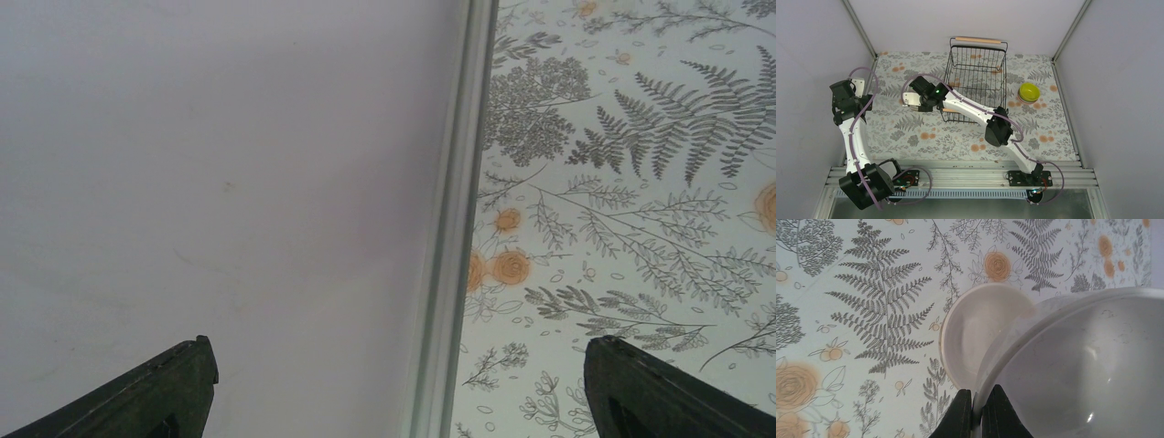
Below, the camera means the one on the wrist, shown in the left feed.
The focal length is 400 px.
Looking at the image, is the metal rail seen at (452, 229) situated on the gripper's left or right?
Looks like right.
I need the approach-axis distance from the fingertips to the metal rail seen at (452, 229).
26.1 centimeters more.
